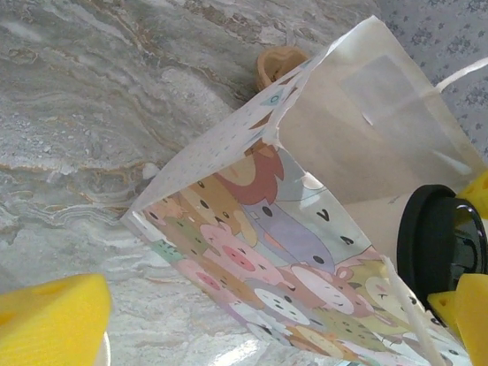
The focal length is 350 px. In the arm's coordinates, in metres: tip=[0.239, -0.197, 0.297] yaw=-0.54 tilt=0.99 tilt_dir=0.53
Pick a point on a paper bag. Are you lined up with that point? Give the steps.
Paper bag: pixel (243, 211)
Going straight down, the gripper lands at: (94, 296)
Gap right in the image ~ 0.034 m
Gap up in the image ~ 0.043 m
Image right, in the arm's axes = (cos(yaw), sin(yaw)) = (cos(-0.54), sin(-0.54)) = (0.858, -0.514)
Image up, in the arm's axes = (-sin(yaw), cos(yaw)) = (0.514, 0.858)
Move = gap right * image right + gap up * image up = 0.034 * (0.858, -0.514) + 0.043 * (0.514, 0.858) = (0.051, 0.019) m
New position = tip + move = (0.239, -0.197) + (0.051, 0.019) = (0.290, -0.178) m
Length of the move = sqrt(0.051**2 + 0.019**2) = 0.054 m
Lined up (within 0.02 m)? 0.054 >= 0.02, so no
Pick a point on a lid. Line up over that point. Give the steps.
Lid: pixel (442, 238)
Going straight down, the gripper lands at: (94, 296)
Gap right in the image ~ 0.128 m
Gap up in the image ~ 0.030 m
Image right, in the arm's axes = (cos(yaw), sin(yaw)) = (cos(-0.54), sin(-0.54)) = (0.858, -0.514)
Image up, in the arm's axes = (-sin(yaw), cos(yaw)) = (0.514, 0.858)
Move = gap right * image right + gap up * image up = 0.128 * (0.858, -0.514) + 0.030 * (0.514, 0.858) = (0.125, -0.040) m
New position = tip + move = (0.239, -0.197) + (0.125, -0.040) = (0.364, -0.237) m
Length of the move = sqrt(0.125**2 + (-0.040)**2) = 0.131 m
Lined up to begin with (within 0.02 m)? 0.131 >= 0.02, so no
